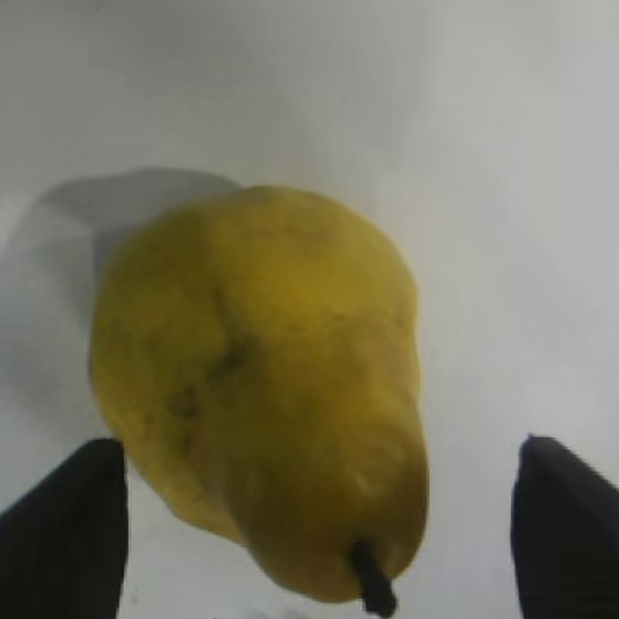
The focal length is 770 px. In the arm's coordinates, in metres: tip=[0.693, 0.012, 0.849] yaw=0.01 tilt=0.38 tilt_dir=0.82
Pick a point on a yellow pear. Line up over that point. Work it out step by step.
Yellow pear: at (256, 362)
Going straight down, the gripper lands at: (322, 493)
Offset right in the picture ~ -0.010 m
Offset up in the picture ~ 0.020 m
Picture right, in the arm's axes = (cos(yaw), sin(yaw)) = (cos(0.01), sin(0.01)) = (1.000, 0.010)
Picture up, in the arm's axes = (-sin(yaw), cos(yaw)) = (-0.010, 1.000)
Move = offset right * picture right + offset up * picture up = -0.010 * (1.000, 0.010) + 0.020 * (-0.010, 1.000) = (-0.010, 0.020) m
Target = tip + move = (0.693, 0.012) + (-0.010, 0.020) = (0.683, 0.032) m
Distance to move = sqrt((-0.010)**2 + 0.020**2) = 0.022 m
Already lined up (within 0.02 m)? 0.022 >= 0.02, so no
